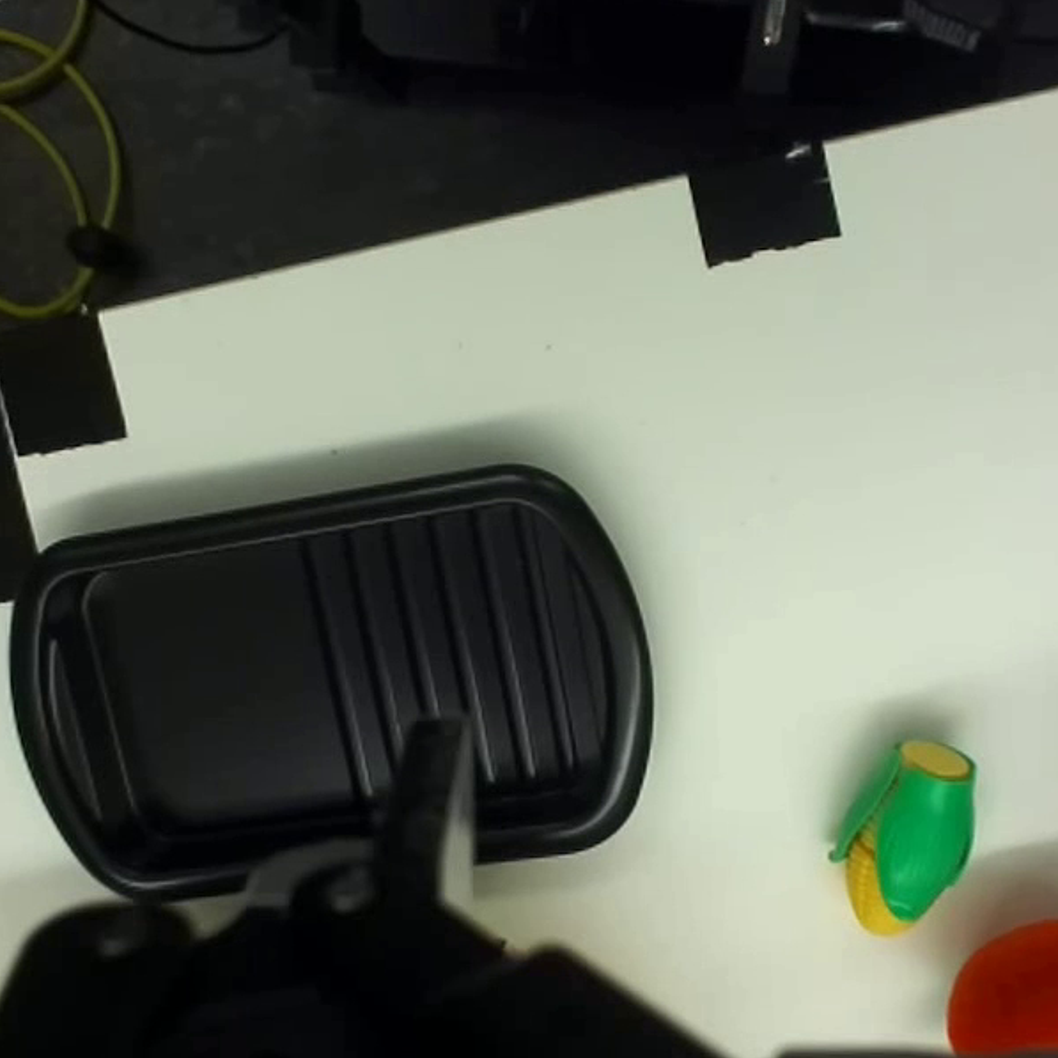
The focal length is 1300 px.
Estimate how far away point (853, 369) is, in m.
0.486
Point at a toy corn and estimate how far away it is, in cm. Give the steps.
Position in the image: (910, 833)
Opposite edges: (852, 909), (968, 759)
Apparent size = √((968 - 852)² + (909 - 759)²) = 190 px
Actual size ≈ 7.2 cm
Depth = focal length · actual size / apparent size = 1300 · 7.2 / 190 = 49.3 cm
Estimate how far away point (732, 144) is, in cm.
123.2
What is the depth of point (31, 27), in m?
1.298
